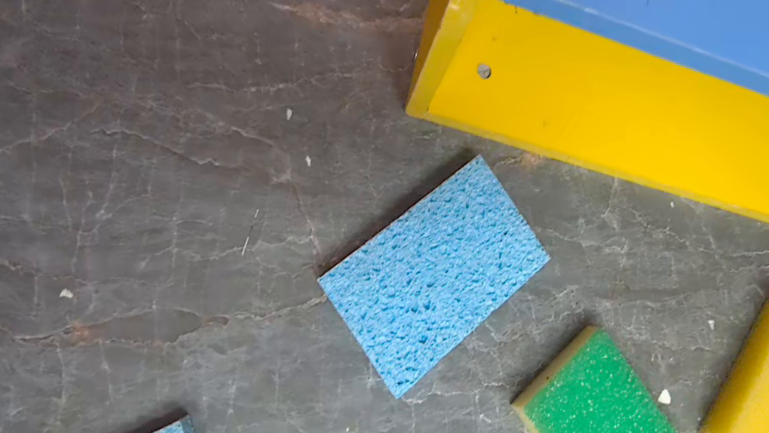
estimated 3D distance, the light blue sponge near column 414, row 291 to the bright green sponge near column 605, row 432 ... 13.5 cm
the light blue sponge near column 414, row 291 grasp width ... 7.4 cm
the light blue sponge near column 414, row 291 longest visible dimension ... 11.9 cm
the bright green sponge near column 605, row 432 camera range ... 29.5 cm
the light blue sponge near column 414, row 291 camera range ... 29.1 cm
